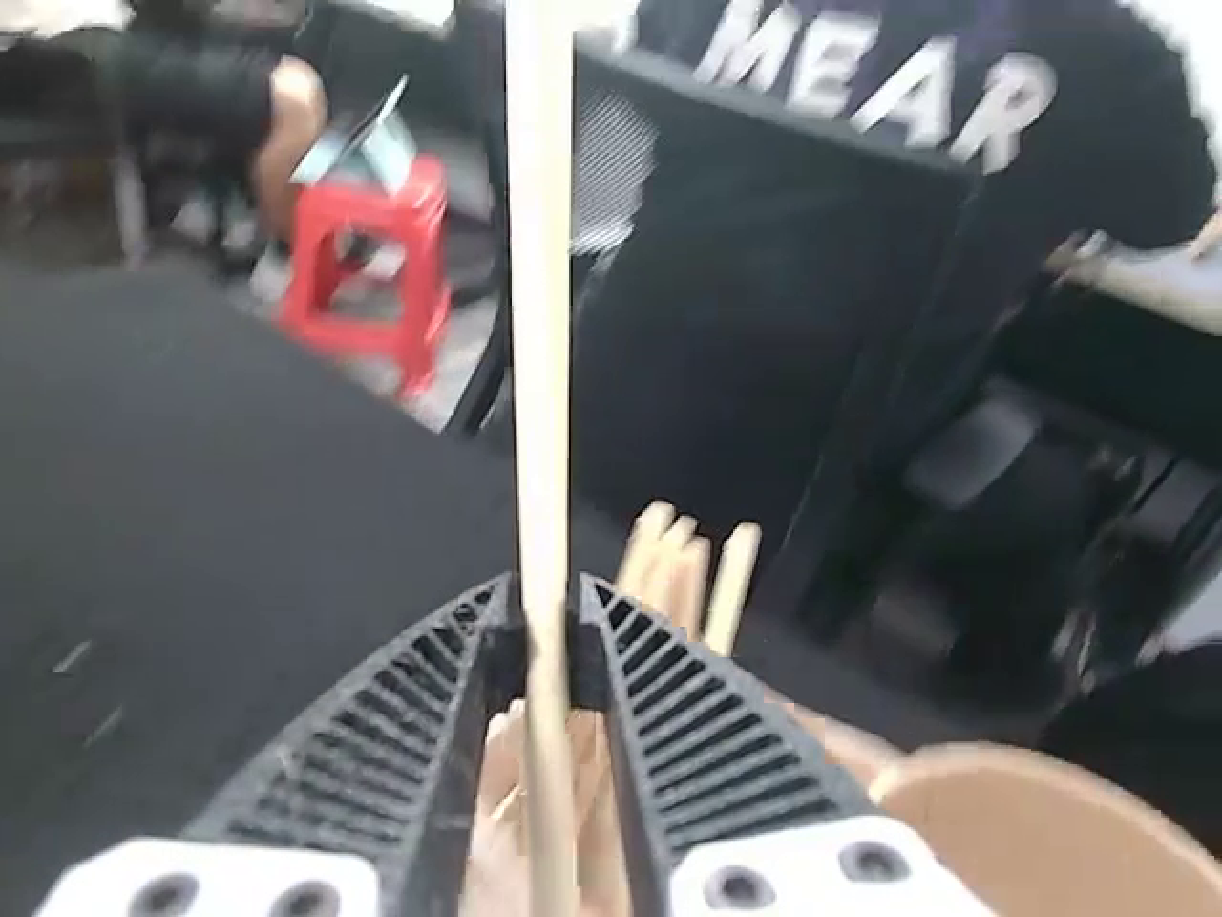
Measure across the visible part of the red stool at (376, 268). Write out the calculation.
Actual span ≈ 28.0 cm
Edges: (293, 257), (443, 278)
Span in pixels = √((443 - 293)² + (278 - 257)²) = 151 px
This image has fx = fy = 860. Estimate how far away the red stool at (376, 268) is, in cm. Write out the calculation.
Distance = focal length · actual span / span in pixels = 860 · 28.0 / 151 = 159.5 cm
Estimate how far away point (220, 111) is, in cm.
161.0
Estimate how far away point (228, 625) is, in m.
0.356
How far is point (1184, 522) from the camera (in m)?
1.593
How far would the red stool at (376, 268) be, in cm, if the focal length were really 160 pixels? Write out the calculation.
Distance = focal length · actual span / span in pixels = 160 · 28.0 / 151 = 29.7 cm
